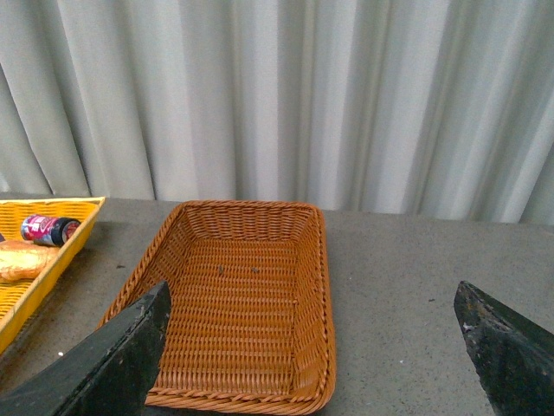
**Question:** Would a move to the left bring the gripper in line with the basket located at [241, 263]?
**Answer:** yep

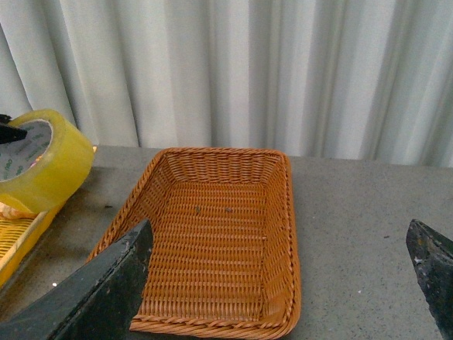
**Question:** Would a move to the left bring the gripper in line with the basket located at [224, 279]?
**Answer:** yep

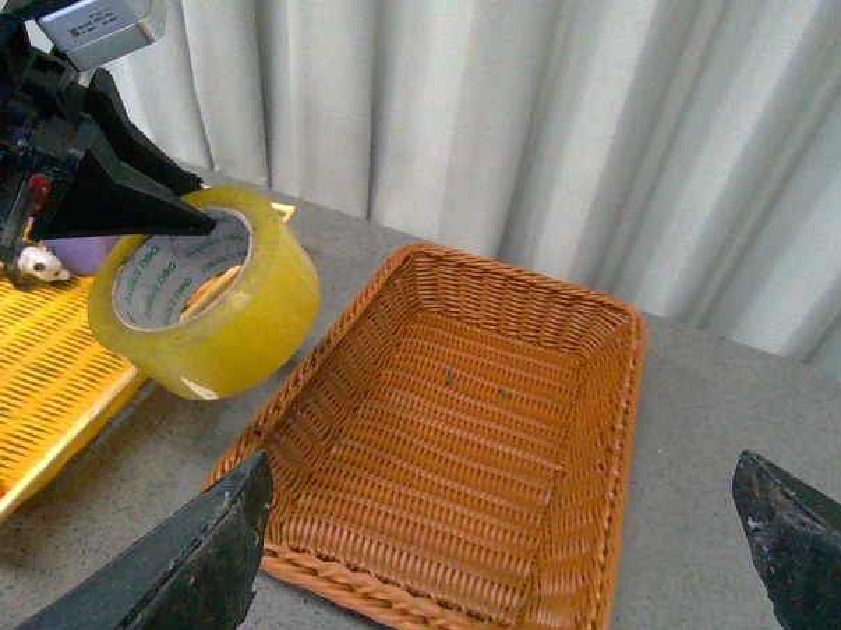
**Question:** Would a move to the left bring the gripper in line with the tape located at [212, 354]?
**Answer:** yep

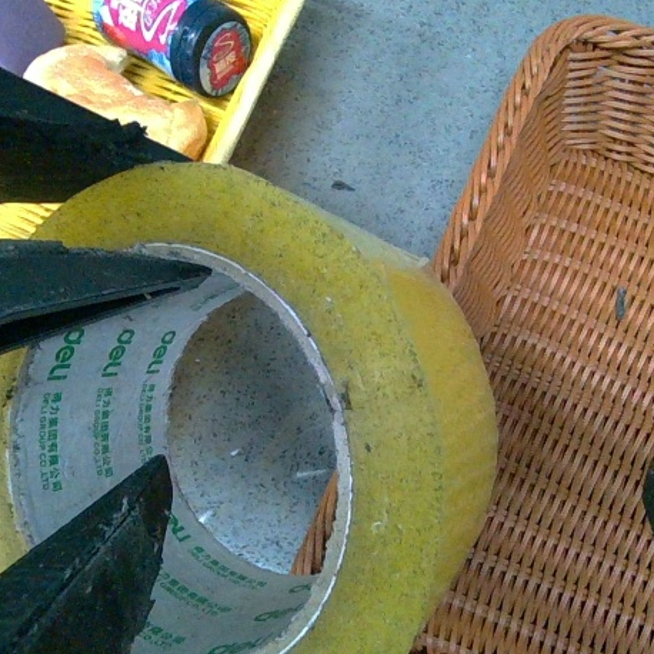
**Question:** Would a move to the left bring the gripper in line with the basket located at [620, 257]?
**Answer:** nope

